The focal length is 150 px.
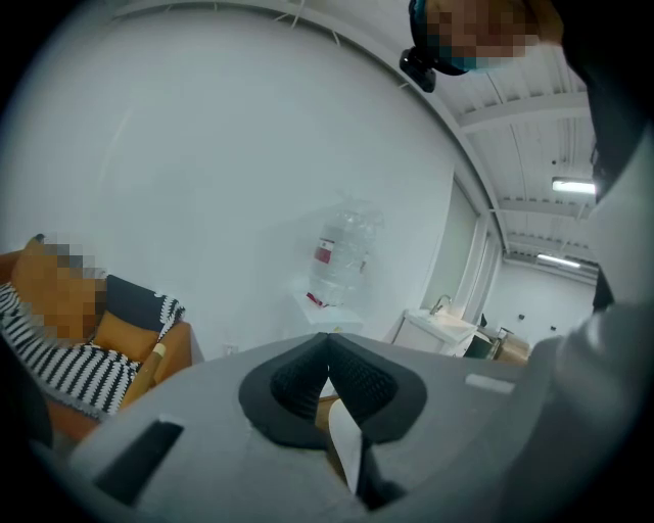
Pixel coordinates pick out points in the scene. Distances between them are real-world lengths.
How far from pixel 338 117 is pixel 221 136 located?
0.678 metres

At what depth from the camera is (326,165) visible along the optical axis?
31.00 inches

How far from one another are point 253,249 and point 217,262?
196 mm

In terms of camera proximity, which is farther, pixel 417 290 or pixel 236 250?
pixel 417 290

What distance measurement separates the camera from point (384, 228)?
1.020 metres

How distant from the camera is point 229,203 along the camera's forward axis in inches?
25.30

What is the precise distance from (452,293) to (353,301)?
2192mm

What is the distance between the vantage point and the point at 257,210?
699 mm

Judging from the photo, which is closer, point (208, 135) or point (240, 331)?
point (208, 135)

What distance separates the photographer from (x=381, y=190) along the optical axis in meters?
0.959

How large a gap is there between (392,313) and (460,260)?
1.827 meters

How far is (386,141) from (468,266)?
272.7cm

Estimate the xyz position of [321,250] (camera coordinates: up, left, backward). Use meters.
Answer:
(0.037, 0.031, -0.685)

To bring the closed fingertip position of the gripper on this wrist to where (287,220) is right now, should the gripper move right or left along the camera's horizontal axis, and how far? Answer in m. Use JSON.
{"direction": "left", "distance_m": 0.217}

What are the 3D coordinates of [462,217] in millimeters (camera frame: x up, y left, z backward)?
(642, -2041, -1880)

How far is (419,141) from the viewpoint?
1045 millimetres

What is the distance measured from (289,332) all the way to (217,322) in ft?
1.356

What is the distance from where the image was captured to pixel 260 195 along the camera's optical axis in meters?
0.691

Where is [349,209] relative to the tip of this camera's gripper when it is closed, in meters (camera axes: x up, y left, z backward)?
(0.279, -0.091, -0.573)

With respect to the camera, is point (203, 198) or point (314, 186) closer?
point (203, 198)

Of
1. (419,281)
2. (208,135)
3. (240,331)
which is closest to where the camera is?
(208,135)

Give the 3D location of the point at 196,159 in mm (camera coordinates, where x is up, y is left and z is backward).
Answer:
(479, 633, -532)

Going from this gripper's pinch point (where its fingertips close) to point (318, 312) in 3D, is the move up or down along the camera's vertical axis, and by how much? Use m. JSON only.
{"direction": "down", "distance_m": 0.182}

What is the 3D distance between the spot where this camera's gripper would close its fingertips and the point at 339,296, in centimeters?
59.8

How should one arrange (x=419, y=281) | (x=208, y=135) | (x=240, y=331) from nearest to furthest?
(x=208, y=135) → (x=240, y=331) → (x=419, y=281)

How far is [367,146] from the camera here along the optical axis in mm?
862

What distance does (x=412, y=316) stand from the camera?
1.225 meters
